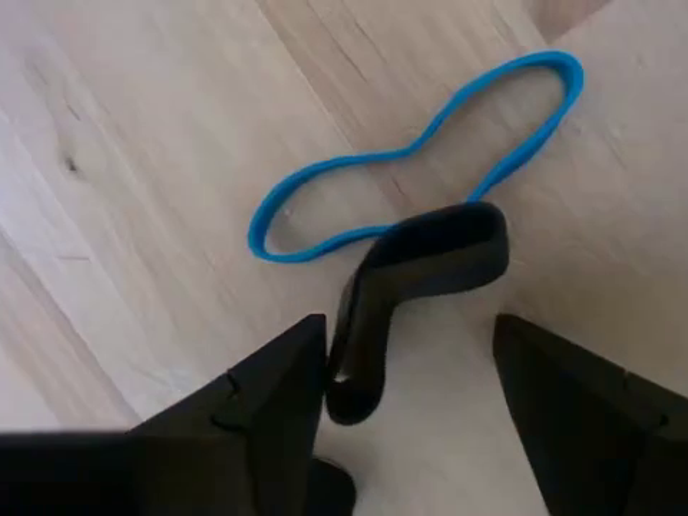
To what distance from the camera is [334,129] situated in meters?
0.105

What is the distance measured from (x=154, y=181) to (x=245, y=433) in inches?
3.17

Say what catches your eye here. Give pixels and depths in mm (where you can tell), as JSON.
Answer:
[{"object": "black clip", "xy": [410, 293], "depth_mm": 93}, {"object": "table", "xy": [88, 187], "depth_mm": 123}, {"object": "blue band", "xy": [410, 158]}]

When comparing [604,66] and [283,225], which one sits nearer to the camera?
[604,66]

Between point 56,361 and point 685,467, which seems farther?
point 56,361

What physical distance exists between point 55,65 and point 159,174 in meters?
0.037

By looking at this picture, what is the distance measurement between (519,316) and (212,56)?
0.301 ft

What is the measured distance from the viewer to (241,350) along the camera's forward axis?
121 mm

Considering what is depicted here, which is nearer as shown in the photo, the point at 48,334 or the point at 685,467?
the point at 685,467

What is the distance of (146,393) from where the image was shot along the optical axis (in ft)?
0.426

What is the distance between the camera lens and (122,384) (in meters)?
0.131

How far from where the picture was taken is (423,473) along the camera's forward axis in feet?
0.377

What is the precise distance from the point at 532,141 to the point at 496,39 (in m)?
0.023

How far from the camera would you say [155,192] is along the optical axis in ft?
0.389

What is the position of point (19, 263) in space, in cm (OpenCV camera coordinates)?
(-8.8, 0.1, 13.2)

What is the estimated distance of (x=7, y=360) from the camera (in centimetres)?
13.9

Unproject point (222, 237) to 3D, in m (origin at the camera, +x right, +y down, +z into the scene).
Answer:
(-0.029, -0.005, 0.116)

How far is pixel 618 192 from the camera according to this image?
0.094 metres
